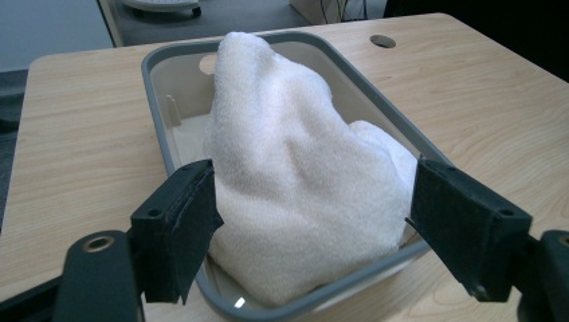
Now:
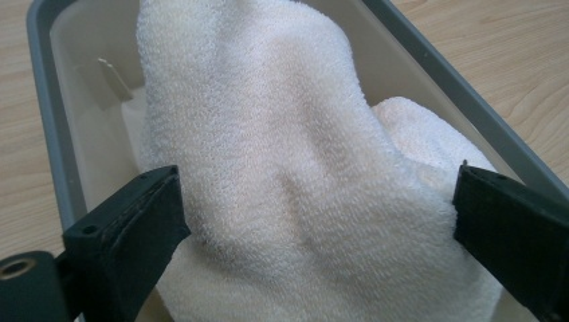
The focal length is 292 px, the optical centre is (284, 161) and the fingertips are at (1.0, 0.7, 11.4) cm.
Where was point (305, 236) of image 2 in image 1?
[299, 168]
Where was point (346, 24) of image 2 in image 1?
[328, 78]
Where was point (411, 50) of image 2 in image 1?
[368, 94]
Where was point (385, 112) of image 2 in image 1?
[352, 126]
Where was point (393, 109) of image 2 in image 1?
[357, 125]
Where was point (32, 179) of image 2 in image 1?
[107, 170]
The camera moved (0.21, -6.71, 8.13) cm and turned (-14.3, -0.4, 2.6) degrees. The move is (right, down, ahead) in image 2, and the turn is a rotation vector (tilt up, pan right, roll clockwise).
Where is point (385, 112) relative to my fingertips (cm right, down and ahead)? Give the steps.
Same point in image 1: (352, 126)
Lens distortion: small
With the camera's turn undone = (352, 126) rotated by (14.3, 0.4, -2.6) degrees = (355, 45)
Parallax in y = 45 − 112 = -67 px
Pixels from centre = 45 − 161 = -116 px
Depth = (focal length × move down − pixels from centre × move ahead) / parallax = (292 × (-6.71) − (-116) × 8.13) / (-67) = (-1959.32 − (-943.08)) / (-67) = -1016.24 / (-67) = 15.2 cm
Right of the camera = (x − centre x) × depth / focal length = (385 − 284) × 15.2 / 292 = 5.3 cm
Down from the camera = (y − centre y) × depth / focal length = (112 − 161) × 15.2 / 292 = -2.6 cm
Offset = (right, down, depth) − fingertips = (5.3, -2.6, 15.2) − (1.0, 0.7, 11.4) = (4.3, -3.3, 3.8) cm
If I closed now, would that point be between the fingertips? no
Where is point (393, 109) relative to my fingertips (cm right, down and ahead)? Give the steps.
Same point in image 1: (357, 125)
Lens distortion: small
With the camera's turn undone = (357, 125) rotated by (14.3, 0.4, -2.6) degrees = (361, 43)
Parallax in y = 43 − 109 = -66 px
Pixels from centre = 43 − 161 = -118 px
Depth = (focal length × move down − pixels from centre × move ahead) / parallax = (292 × (-6.71) − (-118) × 8.13) / (-66) = (-1959.32 − (-959.34)) / (-66) = -999.98 / (-66) = 15.2 cm
Right of the camera = (x − centre x) × depth / focal length = (393 − 284) × 15.2 / 292 = 5.7 cm
Down from the camera = (y − centre y) × depth / focal length = (109 − 161) × 15.2 / 292 = -2.7 cm
Offset = (right, down, depth) − fingertips = (5.7, -2.7, 15.2) − (1.0, 0.7, 11.4) = (4.7, -3.4, 3.8) cm
If I closed now, would that point be between the fingertips? no
